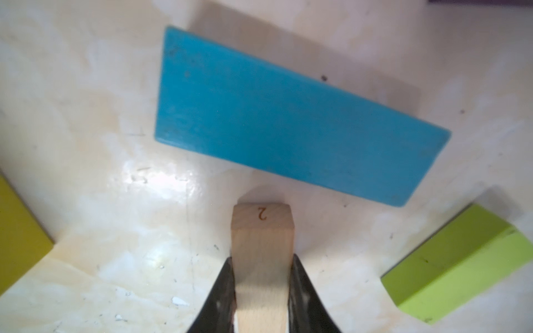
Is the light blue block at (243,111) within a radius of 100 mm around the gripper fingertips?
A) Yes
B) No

A)

